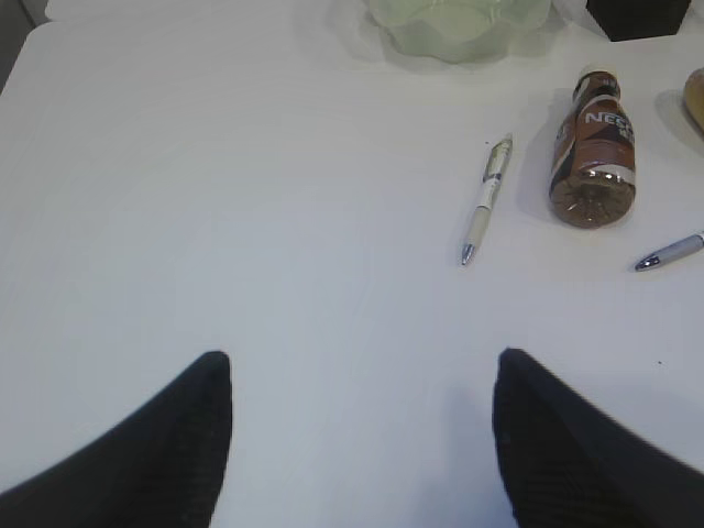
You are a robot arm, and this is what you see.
the camera and point (639, 365) more than 0.18m apart? (yes/no)
Answer:
yes
Is point (224, 155) farther from the camera than point (56, 373), or is it the other way around?
Answer:
point (224, 155)
Please tell me the depth of point (652, 331) as seen from the camera. Roughly is fine.
Answer:
0.36m
does the camera sit more than 0.5m from point (160, 370)
(yes/no)
Answer:
no
depth check: point (162, 194) vs point (683, 433), which is farther
Answer:
point (162, 194)
